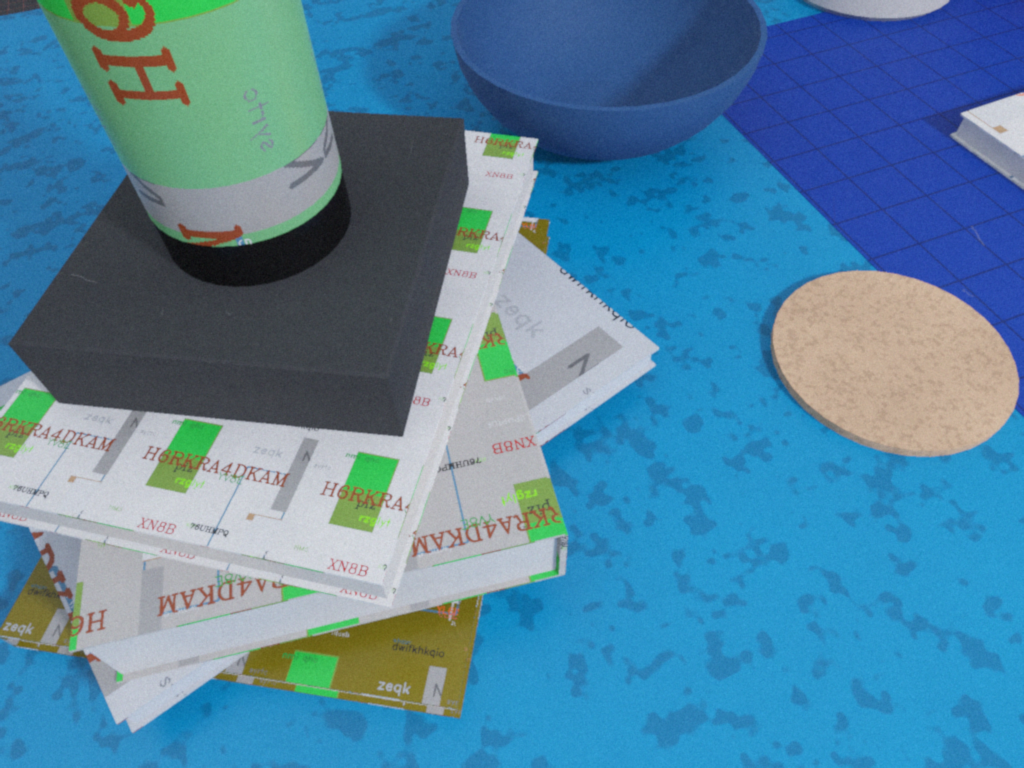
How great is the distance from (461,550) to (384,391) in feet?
0.163

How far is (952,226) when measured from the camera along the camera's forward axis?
1.169ft

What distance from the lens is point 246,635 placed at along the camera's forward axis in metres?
0.216

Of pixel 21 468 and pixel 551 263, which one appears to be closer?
pixel 21 468

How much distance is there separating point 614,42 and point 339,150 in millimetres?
255

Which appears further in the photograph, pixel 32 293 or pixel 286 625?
pixel 32 293

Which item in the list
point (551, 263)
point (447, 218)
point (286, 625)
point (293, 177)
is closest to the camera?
point (293, 177)

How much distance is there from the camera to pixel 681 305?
33.0cm

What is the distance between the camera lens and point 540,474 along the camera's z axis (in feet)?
0.727

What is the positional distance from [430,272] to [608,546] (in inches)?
4.45

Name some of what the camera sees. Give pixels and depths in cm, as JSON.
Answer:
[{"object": "box", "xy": [277, 333], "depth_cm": 19.8}]

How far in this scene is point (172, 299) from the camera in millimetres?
206

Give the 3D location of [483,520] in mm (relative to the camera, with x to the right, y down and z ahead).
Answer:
(-8, 39, 213)

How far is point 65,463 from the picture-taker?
0.209m

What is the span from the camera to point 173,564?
0.679 feet

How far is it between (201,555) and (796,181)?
32.3 centimetres

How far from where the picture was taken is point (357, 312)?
0.202 m

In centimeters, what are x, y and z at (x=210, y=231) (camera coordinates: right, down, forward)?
(-7.7, -3.9, 19.3)
